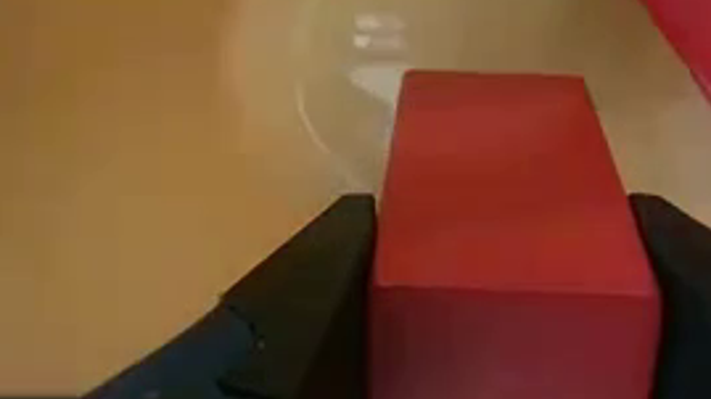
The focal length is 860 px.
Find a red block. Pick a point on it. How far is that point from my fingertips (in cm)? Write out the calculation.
Where the fingertips would meet: pixel (502, 235), depth ≈ 11.0 cm
Red block: pixel (511, 302), depth ≈ 8.3 cm
Ahead = object depth − fingertip depth = 8.3 − 11.0 = -2.7 cm
Right of the fingertips ≈ -0.2 cm
Down from the fingertips ≈ 0.2 cm
Total distance = √(ahead² + right² + down²) = √((-2.7)² + (-0.2)² + 0.2²) = 2.7 cm
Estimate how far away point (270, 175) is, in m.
0.166
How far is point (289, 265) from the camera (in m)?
0.083
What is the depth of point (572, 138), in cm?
11.3
